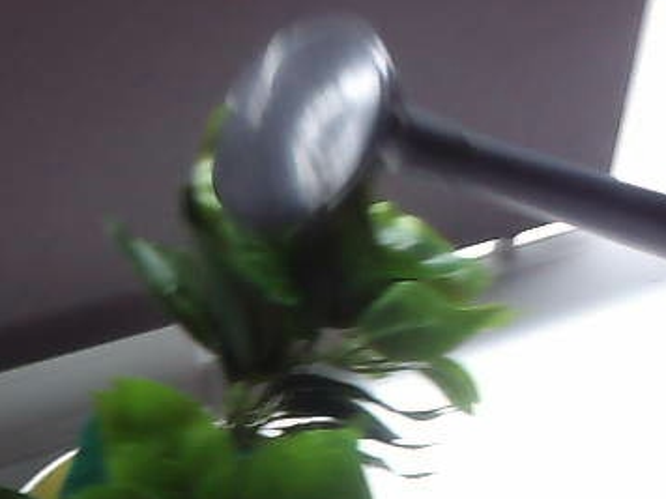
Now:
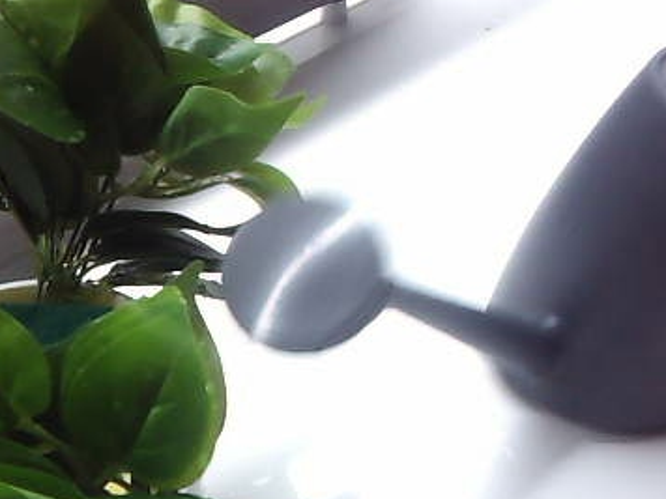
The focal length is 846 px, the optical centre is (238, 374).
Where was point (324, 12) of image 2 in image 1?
[496, 244]
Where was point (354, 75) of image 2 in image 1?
[526, 303]
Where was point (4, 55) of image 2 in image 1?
[244, 226]
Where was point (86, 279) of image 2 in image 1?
[271, 427]
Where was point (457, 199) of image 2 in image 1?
[617, 430]
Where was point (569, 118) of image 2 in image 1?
out of view
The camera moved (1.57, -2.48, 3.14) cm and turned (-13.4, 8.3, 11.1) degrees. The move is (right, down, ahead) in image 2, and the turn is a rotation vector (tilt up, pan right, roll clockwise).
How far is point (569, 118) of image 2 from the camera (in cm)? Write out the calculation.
Same point in image 1: out of view, so can't triangulate
Depth ≈ 62.5 cm
